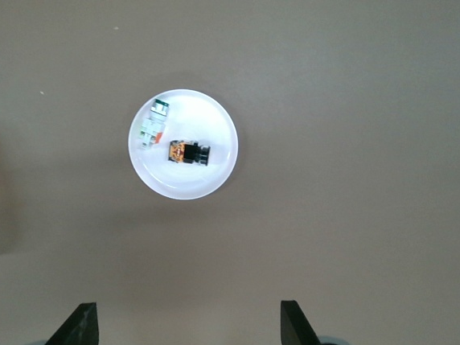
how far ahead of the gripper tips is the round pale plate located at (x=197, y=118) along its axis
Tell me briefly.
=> 37.7cm ahead.
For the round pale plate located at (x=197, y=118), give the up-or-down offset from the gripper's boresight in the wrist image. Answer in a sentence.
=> Jog 14.4cm up.
